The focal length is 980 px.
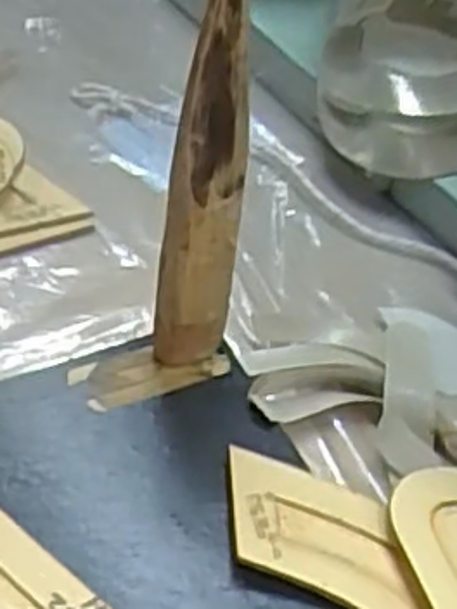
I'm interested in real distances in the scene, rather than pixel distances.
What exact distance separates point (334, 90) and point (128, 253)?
170 millimetres

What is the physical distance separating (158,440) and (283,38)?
1.169 ft

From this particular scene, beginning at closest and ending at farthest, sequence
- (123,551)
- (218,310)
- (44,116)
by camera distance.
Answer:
(123,551)
(218,310)
(44,116)

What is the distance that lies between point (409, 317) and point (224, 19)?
234 mm

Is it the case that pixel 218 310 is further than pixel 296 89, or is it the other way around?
pixel 296 89

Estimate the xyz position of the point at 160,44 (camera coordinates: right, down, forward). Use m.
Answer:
(-0.050, -0.183, 0.729)

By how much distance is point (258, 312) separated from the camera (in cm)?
55.0

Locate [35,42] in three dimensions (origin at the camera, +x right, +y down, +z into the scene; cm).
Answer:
(-13.7, -18.3, 71.4)

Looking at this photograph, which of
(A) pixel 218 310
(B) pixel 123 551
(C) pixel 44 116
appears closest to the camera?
(B) pixel 123 551

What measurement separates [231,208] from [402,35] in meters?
0.272

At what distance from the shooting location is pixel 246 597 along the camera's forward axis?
405 millimetres

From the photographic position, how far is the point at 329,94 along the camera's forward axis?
645 mm

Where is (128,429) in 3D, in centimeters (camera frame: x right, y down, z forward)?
(-4.7, 6.0, 46.1)

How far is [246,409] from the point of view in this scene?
475 mm

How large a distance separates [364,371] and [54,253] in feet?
0.628

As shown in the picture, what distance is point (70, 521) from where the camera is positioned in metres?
0.424

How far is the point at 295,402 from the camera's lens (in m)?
0.496

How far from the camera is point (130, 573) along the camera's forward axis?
0.409 meters

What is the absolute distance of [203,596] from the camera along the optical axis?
0.404 m

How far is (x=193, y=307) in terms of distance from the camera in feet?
1.527

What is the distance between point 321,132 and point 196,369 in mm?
237
